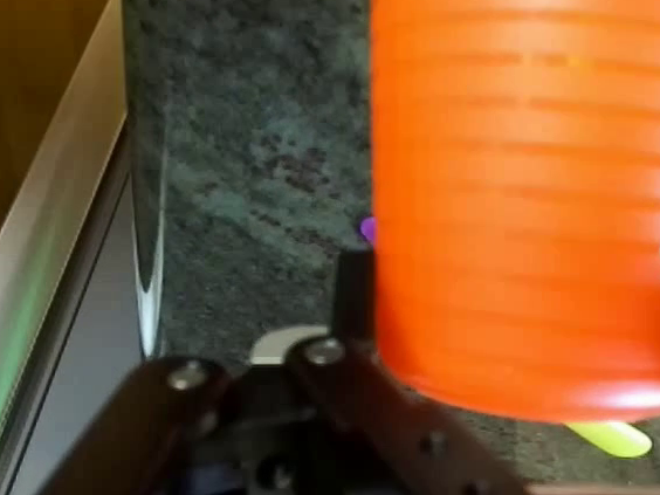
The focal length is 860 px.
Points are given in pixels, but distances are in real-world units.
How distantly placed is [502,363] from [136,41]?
146mm

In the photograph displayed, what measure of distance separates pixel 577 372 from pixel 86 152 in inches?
25.03

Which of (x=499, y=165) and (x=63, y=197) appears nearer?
(x=499, y=165)

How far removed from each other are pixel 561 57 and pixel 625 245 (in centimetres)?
3.1

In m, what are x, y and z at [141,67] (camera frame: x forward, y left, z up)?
(0.240, 0.052, 0.050)

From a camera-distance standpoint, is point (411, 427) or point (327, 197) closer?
point (411, 427)

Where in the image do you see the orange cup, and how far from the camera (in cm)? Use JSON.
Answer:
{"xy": [561, 136], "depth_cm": 12.4}

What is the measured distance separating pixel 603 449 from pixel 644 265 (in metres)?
0.282

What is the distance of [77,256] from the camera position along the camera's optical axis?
25.61 inches

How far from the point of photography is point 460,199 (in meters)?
0.134

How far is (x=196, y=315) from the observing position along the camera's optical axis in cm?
34.1

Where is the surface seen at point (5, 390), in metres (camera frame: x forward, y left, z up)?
(0.579, 0.211, -0.093)

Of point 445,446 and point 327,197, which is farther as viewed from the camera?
point 327,197

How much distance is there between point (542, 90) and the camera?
0.123m

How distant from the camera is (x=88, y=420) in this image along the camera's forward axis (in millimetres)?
108

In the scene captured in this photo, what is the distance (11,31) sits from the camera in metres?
1.533

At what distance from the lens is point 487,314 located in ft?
0.447

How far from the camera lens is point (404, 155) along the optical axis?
5.61 inches
